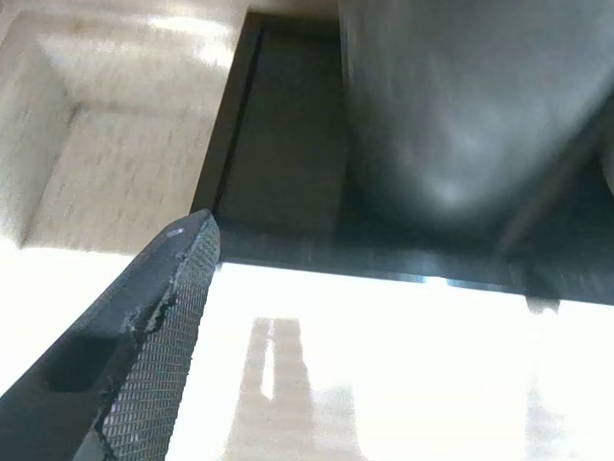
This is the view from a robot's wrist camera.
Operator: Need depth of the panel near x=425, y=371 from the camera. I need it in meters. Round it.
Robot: Approximately 0.19 m.
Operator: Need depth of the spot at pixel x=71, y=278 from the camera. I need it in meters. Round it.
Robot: Approximately 0.24 m.
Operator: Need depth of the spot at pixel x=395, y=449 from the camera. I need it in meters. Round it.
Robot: Approximately 0.17 m.
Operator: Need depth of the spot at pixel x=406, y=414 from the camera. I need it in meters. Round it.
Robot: Approximately 0.18 m.
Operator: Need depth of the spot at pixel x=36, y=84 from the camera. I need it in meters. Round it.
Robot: Approximately 0.25 m.
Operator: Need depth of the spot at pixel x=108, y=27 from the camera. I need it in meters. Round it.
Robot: Approximately 0.25 m.
